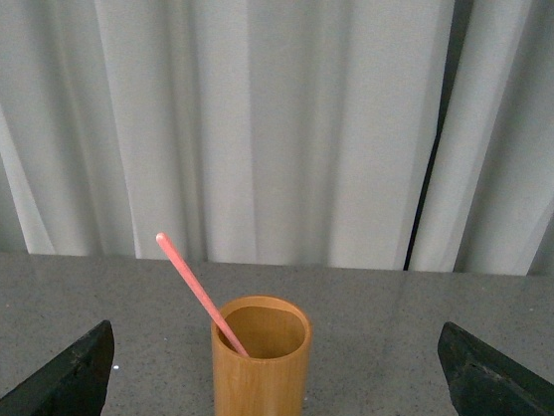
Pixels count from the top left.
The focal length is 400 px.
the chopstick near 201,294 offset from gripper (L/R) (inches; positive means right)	-1.4
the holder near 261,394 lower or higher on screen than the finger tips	lower
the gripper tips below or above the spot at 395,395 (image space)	above
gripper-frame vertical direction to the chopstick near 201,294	down
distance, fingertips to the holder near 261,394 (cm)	22.7
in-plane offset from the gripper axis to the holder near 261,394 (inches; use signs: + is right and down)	0.4, 7.3
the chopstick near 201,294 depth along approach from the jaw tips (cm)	17.2
